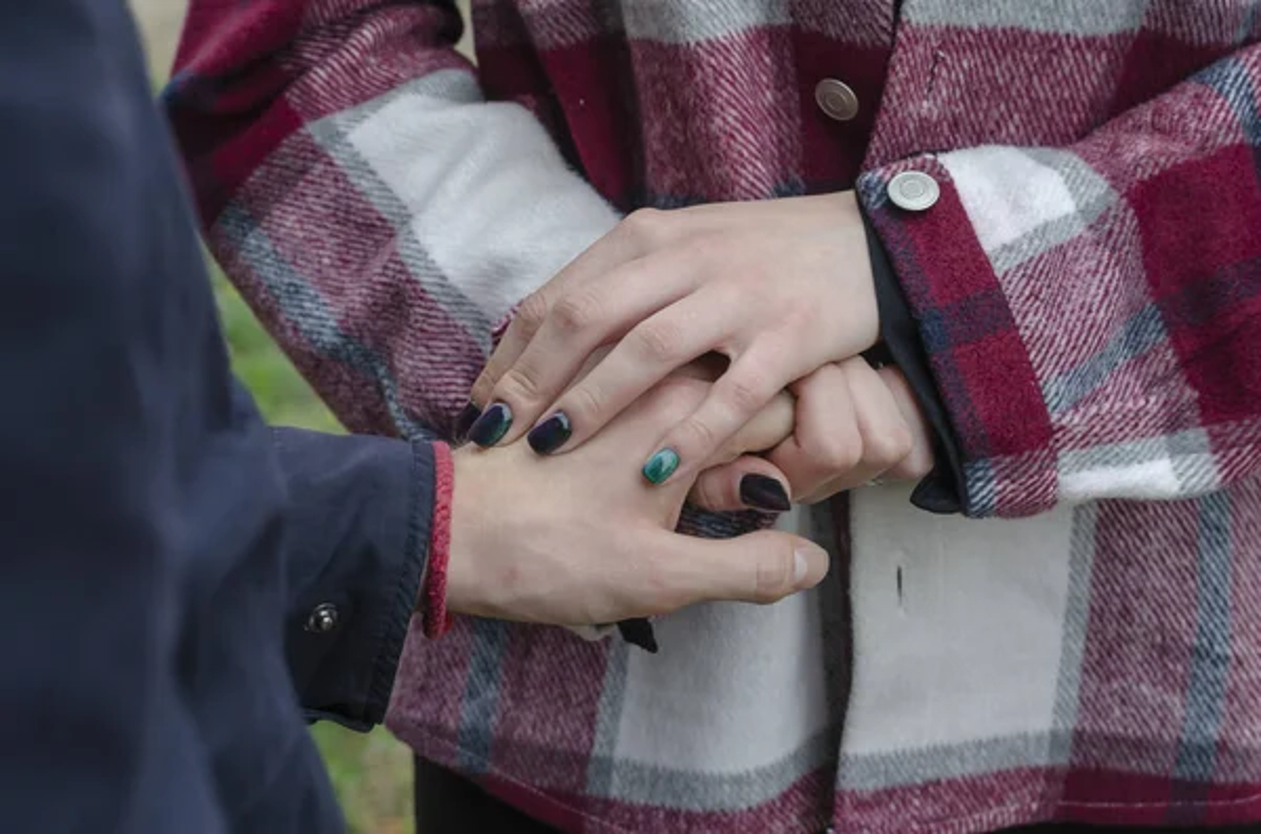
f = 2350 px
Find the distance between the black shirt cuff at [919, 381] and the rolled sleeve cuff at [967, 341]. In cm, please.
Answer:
About 2.3 centimetres apart.
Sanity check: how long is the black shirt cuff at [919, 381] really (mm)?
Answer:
Around 112 millimetres, longest side.
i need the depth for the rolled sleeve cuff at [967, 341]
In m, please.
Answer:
The depth is 0.835 metres.
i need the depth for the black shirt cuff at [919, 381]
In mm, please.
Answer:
Roughly 841 millimetres.
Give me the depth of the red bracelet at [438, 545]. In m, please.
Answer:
I'd say 0.832 metres.
